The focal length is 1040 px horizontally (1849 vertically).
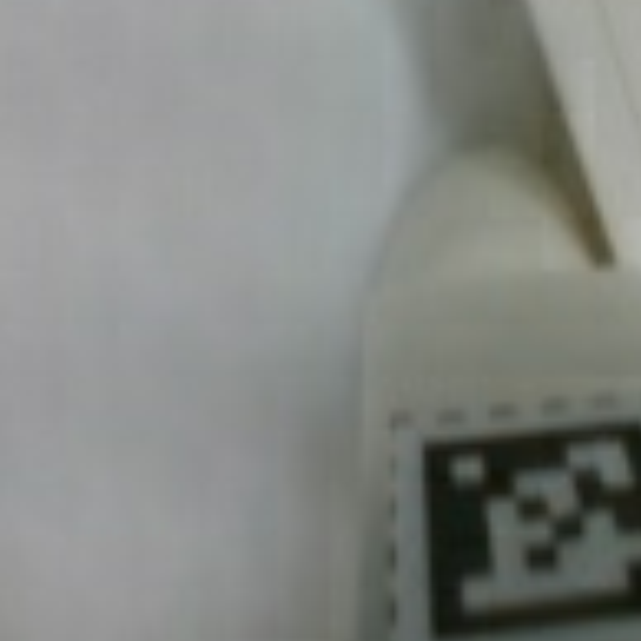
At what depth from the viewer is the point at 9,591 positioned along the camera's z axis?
159 millimetres

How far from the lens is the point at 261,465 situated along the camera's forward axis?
0.503 ft

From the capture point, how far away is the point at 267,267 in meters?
0.15

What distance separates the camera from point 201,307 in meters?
0.15

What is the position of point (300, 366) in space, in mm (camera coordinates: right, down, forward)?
(-3, 4, 151)

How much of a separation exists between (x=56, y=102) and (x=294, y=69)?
3.1 centimetres

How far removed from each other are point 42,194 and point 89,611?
1.36 inches

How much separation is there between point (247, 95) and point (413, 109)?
2.2 cm

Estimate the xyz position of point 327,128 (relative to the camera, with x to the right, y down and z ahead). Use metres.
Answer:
(0.001, -0.015, 0.145)

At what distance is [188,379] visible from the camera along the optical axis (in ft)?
0.50

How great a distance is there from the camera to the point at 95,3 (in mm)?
144

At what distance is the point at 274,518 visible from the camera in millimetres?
155

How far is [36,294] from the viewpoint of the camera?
0.495ft

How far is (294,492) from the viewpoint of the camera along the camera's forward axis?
15.4 cm

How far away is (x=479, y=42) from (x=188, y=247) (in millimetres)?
43

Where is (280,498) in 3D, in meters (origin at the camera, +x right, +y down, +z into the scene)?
(-0.005, 0.014, 0.154)

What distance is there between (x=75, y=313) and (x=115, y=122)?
0.053 feet

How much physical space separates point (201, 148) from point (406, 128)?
2.8 centimetres
